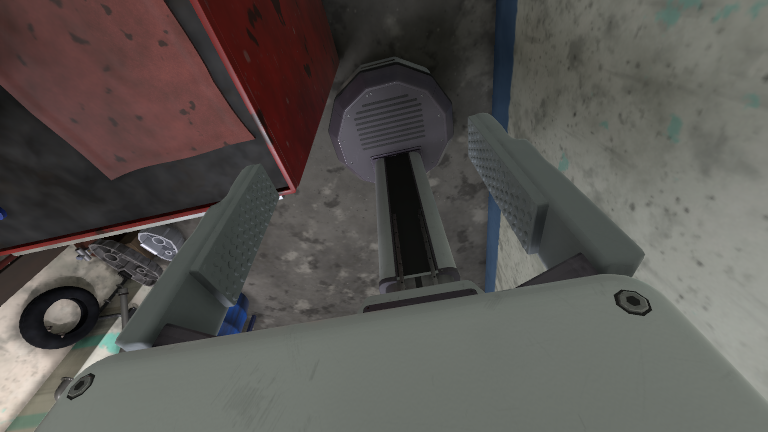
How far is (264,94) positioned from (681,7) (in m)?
0.669

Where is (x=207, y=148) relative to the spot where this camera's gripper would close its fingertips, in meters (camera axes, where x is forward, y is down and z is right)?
(0.252, -0.068, -0.244)

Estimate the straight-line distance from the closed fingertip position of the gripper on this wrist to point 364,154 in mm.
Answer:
1082

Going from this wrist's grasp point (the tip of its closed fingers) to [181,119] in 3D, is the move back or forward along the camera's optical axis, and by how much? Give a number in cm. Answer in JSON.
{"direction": "forward", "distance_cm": 22.5}

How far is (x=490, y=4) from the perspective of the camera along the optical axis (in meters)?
1.083

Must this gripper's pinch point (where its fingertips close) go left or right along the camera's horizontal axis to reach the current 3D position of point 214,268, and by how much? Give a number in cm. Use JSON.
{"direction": "left", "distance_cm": 4.9}

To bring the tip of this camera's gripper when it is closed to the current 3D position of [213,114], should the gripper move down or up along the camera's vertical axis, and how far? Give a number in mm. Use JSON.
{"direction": "up", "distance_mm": 106}

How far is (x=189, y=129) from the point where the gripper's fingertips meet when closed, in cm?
35.9

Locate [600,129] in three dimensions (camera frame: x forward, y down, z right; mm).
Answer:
(665, -209, 524)

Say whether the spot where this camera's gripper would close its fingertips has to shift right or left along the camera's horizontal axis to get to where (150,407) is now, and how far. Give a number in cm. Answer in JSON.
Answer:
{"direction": "left", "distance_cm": 2.8}

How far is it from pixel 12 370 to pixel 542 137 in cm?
266.6

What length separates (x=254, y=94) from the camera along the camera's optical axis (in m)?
0.368

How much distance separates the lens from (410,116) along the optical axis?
43.29 inches

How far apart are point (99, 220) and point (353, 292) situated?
191.7 centimetres

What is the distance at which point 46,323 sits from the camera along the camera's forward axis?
1541 mm

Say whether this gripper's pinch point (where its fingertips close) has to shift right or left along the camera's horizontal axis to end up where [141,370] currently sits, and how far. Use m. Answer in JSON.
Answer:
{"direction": "left", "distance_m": 0.035}

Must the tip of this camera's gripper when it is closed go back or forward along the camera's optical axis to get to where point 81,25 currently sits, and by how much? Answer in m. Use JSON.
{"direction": "forward", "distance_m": 0.155}

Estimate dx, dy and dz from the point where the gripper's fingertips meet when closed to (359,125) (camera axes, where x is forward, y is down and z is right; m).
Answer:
(0.969, -0.337, -0.090)

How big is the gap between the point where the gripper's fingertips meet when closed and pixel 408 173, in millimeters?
928

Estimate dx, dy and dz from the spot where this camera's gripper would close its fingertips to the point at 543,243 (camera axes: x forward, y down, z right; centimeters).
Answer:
(-5.7, 3.8, 5.9)
